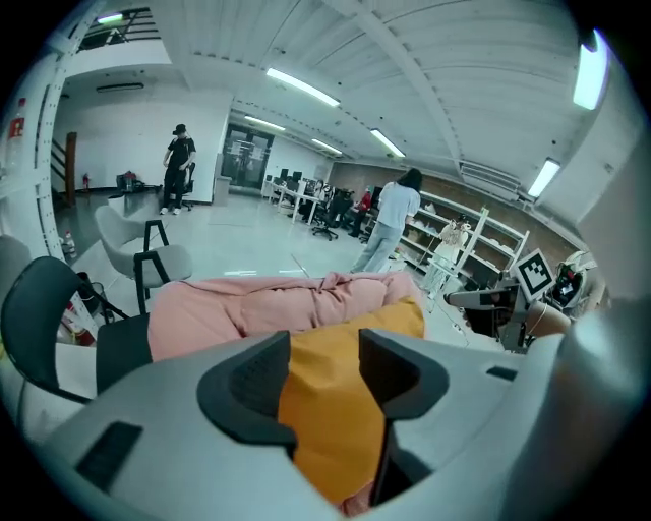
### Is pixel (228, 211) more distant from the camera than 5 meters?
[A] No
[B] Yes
A

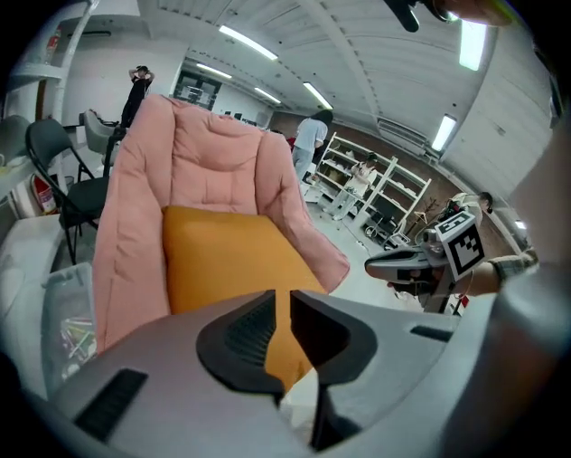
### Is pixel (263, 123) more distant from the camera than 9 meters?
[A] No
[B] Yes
A

